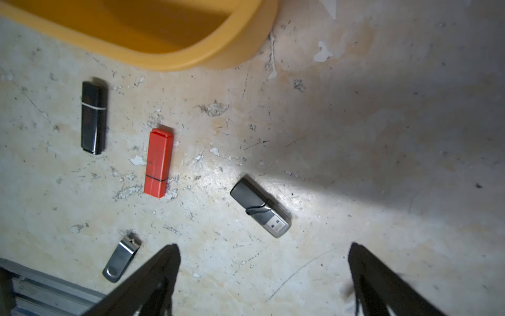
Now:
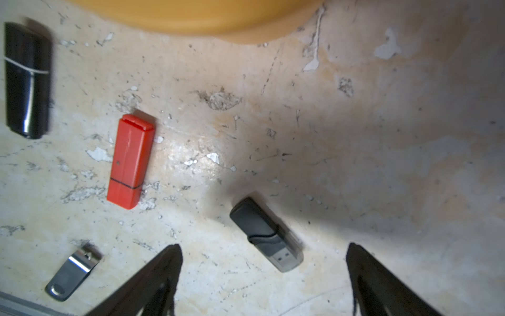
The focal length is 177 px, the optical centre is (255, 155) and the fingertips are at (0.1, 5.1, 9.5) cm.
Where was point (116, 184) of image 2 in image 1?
[149, 179]
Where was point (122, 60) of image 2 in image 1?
[150, 93]
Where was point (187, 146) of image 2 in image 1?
[196, 145]
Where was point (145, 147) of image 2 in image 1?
[168, 150]
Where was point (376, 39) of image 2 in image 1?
[313, 50]
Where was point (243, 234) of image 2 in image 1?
[242, 209]
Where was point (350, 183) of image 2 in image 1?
[317, 156]
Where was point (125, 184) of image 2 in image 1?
[156, 178]
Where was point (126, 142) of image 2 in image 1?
[155, 147]
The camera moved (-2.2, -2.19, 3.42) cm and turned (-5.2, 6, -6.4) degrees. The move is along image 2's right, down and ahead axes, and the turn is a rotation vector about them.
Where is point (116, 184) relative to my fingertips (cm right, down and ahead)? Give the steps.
In image 1: (149, 179)
Lens distortion: small
With the camera's turn undone = (149, 179) rotated by (5.2, -6, 6.4) degrees = (121, 150)
Parallax in y = 150 − 184 = -34 px
Pixels from centre = 150 − 155 = -5 px
Depth = (focal length × move down − pixels from centre × move ahead) ÷ parallax = (177 × (-2.19) − (-5) × 3.42) ÷ (-34) = (-387.63 − (-17.1)) ÷ (-34) = -370.53 ÷ (-34) = 10.9 cm
Right of the camera ≈ -8.6 cm
Down from the camera ≈ 1.6 cm
Offset = (right, down, depth) − fingertips = (-8.6, 1.6, 10.9) − (0.1, 5.1, 9.5) = (-8.7, -3.5, 1.4) cm
Is that point where the fingertips would close? no
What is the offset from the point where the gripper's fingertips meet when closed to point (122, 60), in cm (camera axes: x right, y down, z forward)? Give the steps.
In image 1: (150, 93)
Lens distortion: small
With the camera's turn undone = (150, 93) rotated by (5.2, -6, 6.4) degrees = (128, 55)
Parallax in x = 128 − 122 = 6 px, too small to triangulate
Estimated depth ≈ 9.4 cm
Right of the camera ≈ -7.1 cm
Down from the camera ≈ -4.7 cm
Offset = (right, down, depth) − fingertips = (-7.1, -4.7, 9.4) − (0.1, 5.1, 9.5) = (-7.2, -9.8, -0.1) cm
Is that point where the fingertips would close? no
